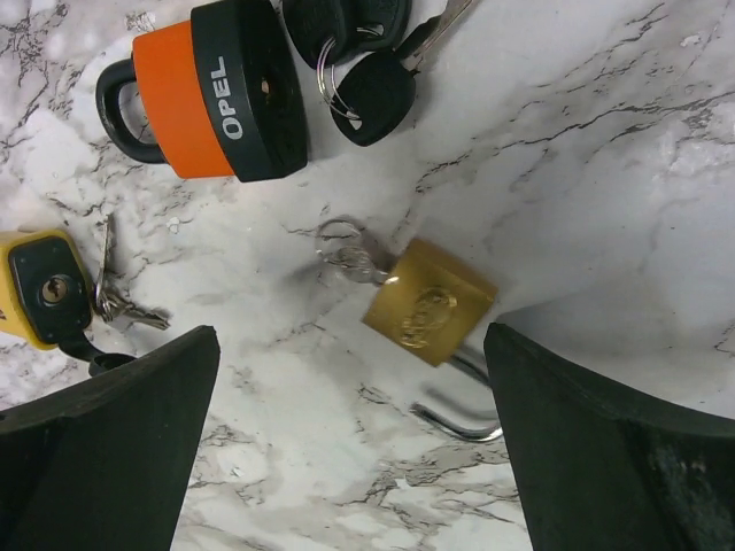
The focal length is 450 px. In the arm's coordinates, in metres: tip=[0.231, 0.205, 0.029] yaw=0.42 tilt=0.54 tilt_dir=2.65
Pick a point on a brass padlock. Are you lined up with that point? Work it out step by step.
Brass padlock: at (431, 301)
Spot straight below the gripper: (360, 325)
Gap right in the picture: about 0.024 m
Gap up in the picture: about 0.014 m
Picture right, in the arm's axes = (cos(yaw), sin(yaw)) = (cos(0.42), sin(0.42)) = (0.913, 0.408)
Picture up, in the arm's axes = (-sin(yaw), cos(yaw)) = (-0.408, 0.913)
Move = gap right * picture right + gap up * picture up = 0.024 * (0.913, 0.408) + 0.014 * (-0.408, 0.913) = (0.016, 0.023) m
Target = tip + move = (0.231, 0.205) + (0.016, 0.023) = (0.247, 0.228) m
Length of the move = sqrt(0.016^2 + 0.023^2) = 0.028 m
Lined up (within 0.02 m)? 0.028 >= 0.02, so no
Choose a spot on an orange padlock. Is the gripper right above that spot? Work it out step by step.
Orange padlock: at (213, 98)
Spot straight below the gripper: (360, 325)
Gap right in the picture: about -0.033 m
Gap up in the picture: about 0.074 m
Picture right, in the arm's axes = (cos(yaw), sin(yaw)) = (cos(0.42), sin(0.42)) = (0.913, 0.408)
Picture up, in the arm's axes = (-sin(yaw), cos(yaw)) = (-0.408, 0.913)
Move = gap right * picture right + gap up * picture up = -0.033 * (0.913, 0.408) + 0.074 * (-0.408, 0.913) = (-0.060, 0.054) m
Target = tip + move = (0.231, 0.205) + (-0.060, 0.054) = (0.171, 0.259) m
Length of the move = sqrt((-0.060)^2 + 0.054^2) = 0.081 m
Lined up (within 0.02 m)? 0.081 >= 0.02, so no
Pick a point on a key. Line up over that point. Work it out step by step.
Key: at (348, 257)
Spot straight below the gripper: (360, 325)
Gap right in the picture: about -0.007 m
Gap up in the picture: about 0.021 m
Picture right, in the arm's axes = (cos(yaw), sin(yaw)) = (cos(0.42), sin(0.42)) = (0.913, 0.408)
Picture up, in the arm's axes = (-sin(yaw), cos(yaw)) = (-0.408, 0.913)
Move = gap right * picture right + gap up * picture up = -0.007 * (0.913, 0.408) + 0.021 * (-0.408, 0.913) = (-0.015, 0.016) m
Target = tip + move = (0.231, 0.205) + (-0.015, 0.016) = (0.216, 0.221) m
Length of the move = sqrt((-0.015)^2 + 0.016^2) = 0.022 m
Lined up already (within 0.02 m)? 0.022 >= 0.02, so no
